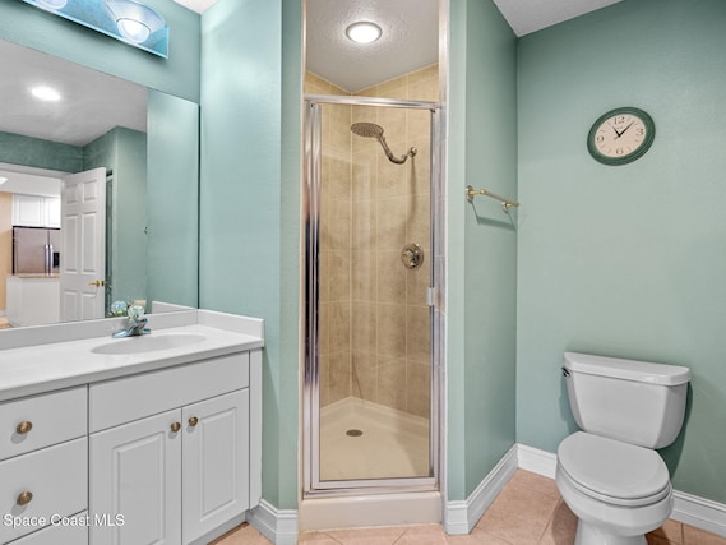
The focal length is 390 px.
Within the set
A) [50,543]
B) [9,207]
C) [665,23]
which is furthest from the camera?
[665,23]

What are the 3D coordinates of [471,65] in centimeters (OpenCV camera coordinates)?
(50, -95, 179)

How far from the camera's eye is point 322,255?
5.95ft

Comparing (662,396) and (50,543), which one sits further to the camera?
(662,396)

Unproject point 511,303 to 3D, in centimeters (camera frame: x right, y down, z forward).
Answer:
(86, 18, 226)

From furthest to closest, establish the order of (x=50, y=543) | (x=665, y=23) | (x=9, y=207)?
(x=665, y=23) → (x=9, y=207) → (x=50, y=543)

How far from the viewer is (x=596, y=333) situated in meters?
2.07

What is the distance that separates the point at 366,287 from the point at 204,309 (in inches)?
34.3

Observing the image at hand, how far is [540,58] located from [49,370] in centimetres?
272

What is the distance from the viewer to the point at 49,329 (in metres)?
1.60

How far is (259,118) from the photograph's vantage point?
5.63ft

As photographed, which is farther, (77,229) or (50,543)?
(77,229)

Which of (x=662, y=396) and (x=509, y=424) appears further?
(x=509, y=424)

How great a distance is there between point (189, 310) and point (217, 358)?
562 millimetres

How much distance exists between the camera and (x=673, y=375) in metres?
1.68

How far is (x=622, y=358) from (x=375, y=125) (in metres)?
1.72

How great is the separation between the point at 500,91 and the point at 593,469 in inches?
72.2

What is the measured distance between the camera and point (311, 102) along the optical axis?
173 centimetres

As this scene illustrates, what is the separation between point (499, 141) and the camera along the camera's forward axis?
2.09 meters

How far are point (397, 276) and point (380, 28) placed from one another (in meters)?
1.39

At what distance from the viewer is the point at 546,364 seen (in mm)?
2231

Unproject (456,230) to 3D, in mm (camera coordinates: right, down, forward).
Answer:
(424, -191, 1774)

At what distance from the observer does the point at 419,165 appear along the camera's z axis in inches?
77.5
